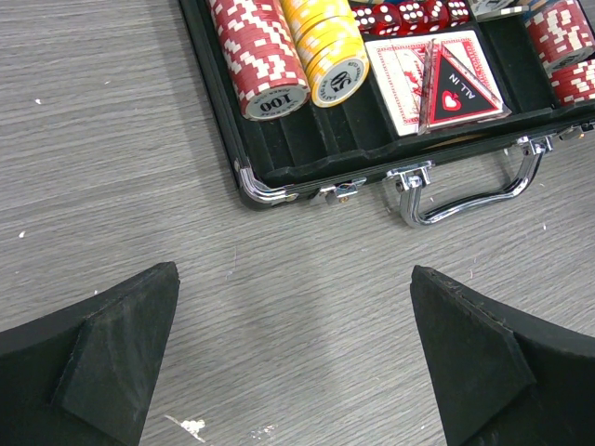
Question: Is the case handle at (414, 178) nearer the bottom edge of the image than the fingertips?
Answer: no

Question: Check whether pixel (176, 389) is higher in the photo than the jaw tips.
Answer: no

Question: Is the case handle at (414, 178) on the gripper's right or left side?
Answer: right

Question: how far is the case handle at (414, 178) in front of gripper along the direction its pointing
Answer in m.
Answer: 0.086

